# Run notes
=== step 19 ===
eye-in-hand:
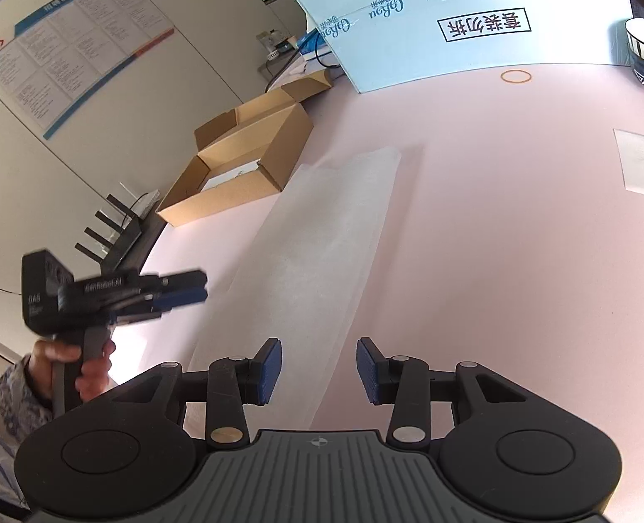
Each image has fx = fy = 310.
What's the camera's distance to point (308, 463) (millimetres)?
48 mm
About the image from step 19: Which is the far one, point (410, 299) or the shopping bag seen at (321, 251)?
the shopping bag seen at (321, 251)
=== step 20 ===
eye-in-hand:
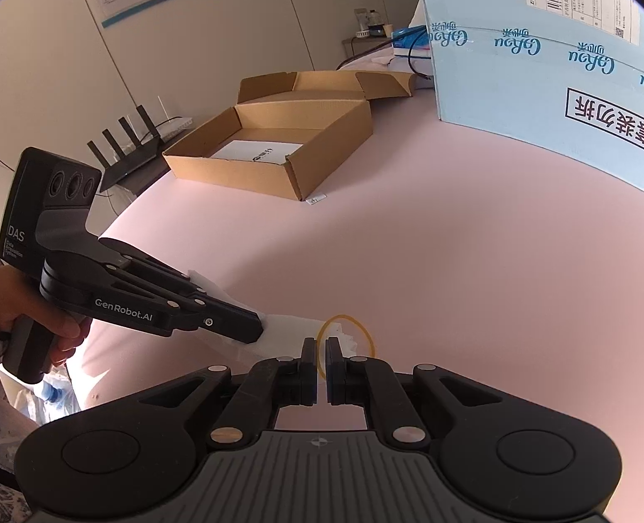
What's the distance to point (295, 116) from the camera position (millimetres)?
438 mm
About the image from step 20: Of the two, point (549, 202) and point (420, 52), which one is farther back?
point (420, 52)
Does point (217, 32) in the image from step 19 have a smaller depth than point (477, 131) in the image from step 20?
no
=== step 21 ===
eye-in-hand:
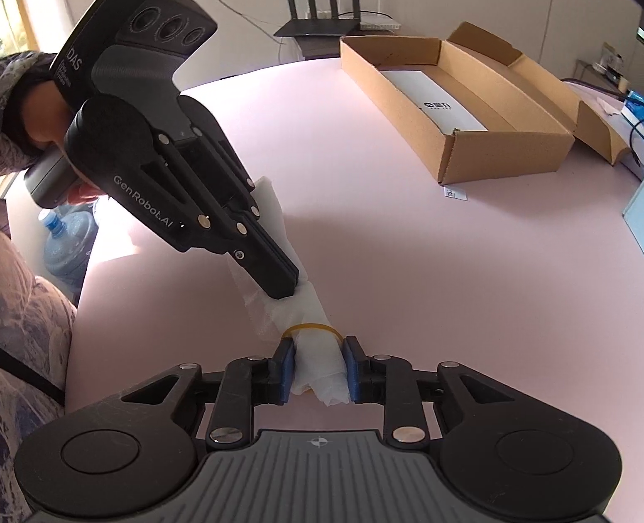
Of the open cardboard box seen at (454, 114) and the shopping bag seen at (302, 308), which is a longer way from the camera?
the open cardboard box
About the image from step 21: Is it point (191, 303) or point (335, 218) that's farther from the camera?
point (335, 218)
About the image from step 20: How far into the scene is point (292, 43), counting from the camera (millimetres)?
1648 mm
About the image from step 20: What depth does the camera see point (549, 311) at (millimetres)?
168 mm
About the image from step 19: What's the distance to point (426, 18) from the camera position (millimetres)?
310 mm
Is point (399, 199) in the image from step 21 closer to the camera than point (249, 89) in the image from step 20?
yes
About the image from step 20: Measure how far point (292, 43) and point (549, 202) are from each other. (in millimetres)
2008 mm
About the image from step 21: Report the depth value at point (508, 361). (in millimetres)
154 mm
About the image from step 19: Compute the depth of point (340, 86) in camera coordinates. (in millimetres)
537 mm
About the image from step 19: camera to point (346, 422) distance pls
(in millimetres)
183 mm
